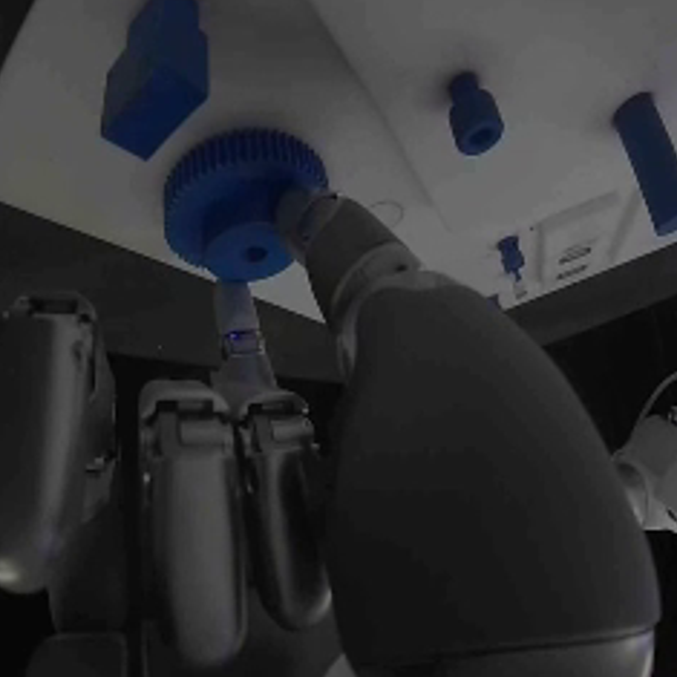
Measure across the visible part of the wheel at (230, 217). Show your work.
True size ≈ 4.6 cm
Edge pixels: (206, 269), (270, 131)
Size in the image = √((270 − 206)² + (269 − 131)²) = 152 px
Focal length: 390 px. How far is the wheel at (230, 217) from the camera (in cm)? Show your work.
Depth = focal length × true size / size in the image = 390 × 4.6 / 152 = 11.8 cm
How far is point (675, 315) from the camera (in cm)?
113.7
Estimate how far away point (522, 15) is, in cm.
7.3
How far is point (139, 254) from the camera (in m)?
0.16
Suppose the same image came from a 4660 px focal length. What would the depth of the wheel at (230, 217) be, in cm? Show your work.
Depth = focal length × true size / size in the image = 4660 × 4.6 / 152 = 141.0 cm
